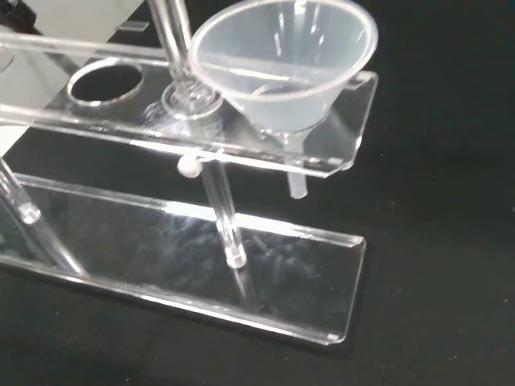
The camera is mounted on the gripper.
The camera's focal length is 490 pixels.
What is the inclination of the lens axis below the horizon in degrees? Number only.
48
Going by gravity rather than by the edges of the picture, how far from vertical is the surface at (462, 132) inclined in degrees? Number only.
90
